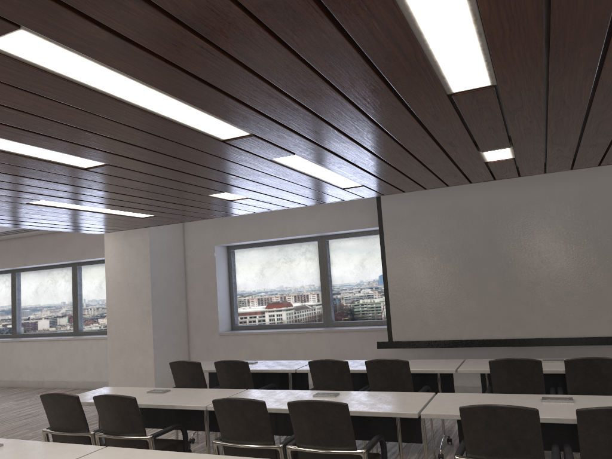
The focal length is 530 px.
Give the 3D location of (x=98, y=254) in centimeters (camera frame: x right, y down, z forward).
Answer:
(-381, 45, 972)

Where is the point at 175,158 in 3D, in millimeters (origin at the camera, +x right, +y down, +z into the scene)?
(-851, -463, 3453)

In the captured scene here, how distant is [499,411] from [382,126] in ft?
5.37

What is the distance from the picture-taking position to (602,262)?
5.85 meters

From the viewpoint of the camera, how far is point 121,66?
2.02 m

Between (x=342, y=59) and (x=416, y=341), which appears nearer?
(x=342, y=59)

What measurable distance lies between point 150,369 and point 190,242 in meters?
2.13

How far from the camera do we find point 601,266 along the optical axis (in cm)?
585

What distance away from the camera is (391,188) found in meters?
5.14

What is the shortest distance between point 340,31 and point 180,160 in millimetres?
1914

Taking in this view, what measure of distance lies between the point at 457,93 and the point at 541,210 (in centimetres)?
408

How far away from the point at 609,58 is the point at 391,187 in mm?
2895

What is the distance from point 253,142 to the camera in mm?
3196

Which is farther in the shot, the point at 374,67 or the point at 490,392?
the point at 490,392

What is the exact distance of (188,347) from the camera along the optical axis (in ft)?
28.7

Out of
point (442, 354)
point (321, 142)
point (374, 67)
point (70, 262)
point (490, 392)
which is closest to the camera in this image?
point (374, 67)

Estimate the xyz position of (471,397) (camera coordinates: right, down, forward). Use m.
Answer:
(1.09, 1.10, 3.49)

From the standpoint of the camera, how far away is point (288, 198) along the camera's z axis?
5297 mm

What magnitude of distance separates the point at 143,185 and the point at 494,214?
415 cm

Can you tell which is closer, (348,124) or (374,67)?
(374,67)

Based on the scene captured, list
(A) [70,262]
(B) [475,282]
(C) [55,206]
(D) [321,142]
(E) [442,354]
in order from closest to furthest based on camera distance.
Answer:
(D) [321,142] < (C) [55,206] < (B) [475,282] < (E) [442,354] < (A) [70,262]

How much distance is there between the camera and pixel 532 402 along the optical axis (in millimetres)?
3235

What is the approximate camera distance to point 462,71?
7.65ft
